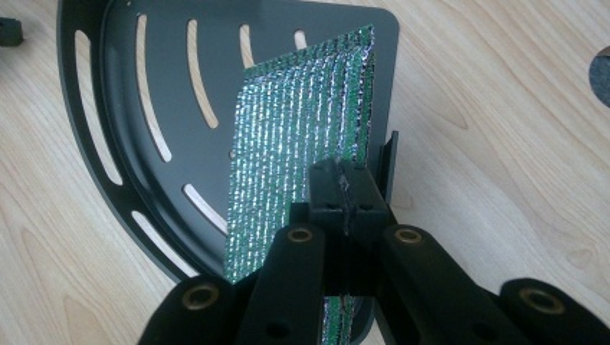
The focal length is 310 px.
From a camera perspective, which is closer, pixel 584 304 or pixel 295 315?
pixel 295 315

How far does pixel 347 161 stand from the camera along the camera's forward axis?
11.9cm

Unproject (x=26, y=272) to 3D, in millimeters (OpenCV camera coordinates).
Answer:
(-195, 70, 218)

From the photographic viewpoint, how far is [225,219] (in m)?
0.211

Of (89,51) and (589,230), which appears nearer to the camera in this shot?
(589,230)

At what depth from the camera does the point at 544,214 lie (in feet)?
0.653

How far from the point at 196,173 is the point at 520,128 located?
22.1cm

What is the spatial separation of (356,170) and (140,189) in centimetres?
17.1

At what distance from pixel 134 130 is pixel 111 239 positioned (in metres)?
0.079

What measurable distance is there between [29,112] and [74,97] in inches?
2.91

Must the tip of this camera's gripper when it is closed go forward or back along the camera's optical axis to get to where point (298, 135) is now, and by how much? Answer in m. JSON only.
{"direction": "forward", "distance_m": 0.036}

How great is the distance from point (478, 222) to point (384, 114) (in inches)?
3.66

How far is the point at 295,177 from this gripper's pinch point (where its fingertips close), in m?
0.037

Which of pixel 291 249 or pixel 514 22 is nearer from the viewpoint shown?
pixel 291 249

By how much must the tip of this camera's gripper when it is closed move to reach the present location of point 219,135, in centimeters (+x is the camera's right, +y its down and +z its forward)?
(-6.8, -3.2, 10.7)

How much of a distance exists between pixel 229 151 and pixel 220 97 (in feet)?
0.133

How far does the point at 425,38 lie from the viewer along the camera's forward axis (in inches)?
8.61

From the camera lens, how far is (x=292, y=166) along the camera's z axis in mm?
150

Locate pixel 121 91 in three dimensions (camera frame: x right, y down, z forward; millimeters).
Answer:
(-135, -60, 229)

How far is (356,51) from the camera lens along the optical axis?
121mm

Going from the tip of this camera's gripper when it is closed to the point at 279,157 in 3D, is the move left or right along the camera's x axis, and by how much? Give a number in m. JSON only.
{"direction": "left", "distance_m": 0.021}

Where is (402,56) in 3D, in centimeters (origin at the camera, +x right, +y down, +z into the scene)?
(6.8, -8.1, 21.8)

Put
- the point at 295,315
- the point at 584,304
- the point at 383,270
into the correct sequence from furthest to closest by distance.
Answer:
1. the point at 584,304
2. the point at 383,270
3. the point at 295,315

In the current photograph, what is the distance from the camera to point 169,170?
0.218 meters

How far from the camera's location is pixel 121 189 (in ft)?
0.653

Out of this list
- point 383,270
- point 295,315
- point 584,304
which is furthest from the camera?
point 584,304

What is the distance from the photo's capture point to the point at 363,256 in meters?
0.080
